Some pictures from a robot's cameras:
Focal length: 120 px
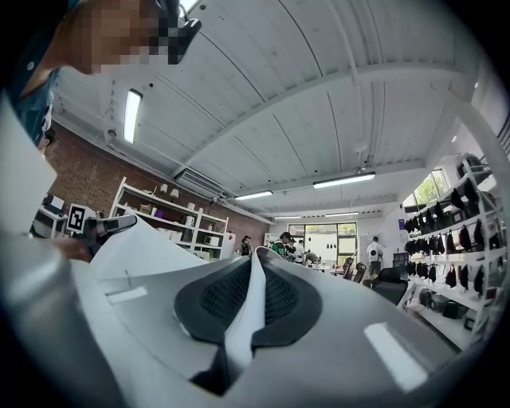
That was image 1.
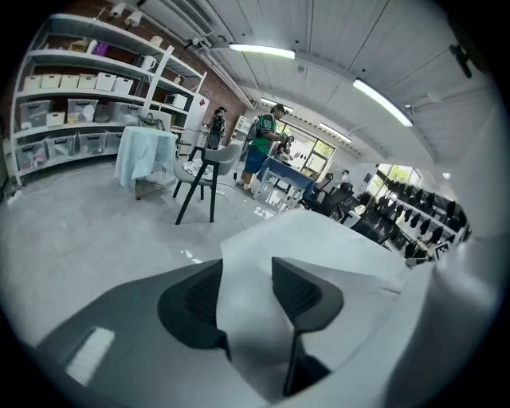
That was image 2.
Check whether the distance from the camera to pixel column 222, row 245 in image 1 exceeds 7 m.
No
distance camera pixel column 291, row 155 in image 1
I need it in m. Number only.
2.17
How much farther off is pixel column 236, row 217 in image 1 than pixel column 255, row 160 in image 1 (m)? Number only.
2.94
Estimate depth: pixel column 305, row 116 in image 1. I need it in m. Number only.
1.38
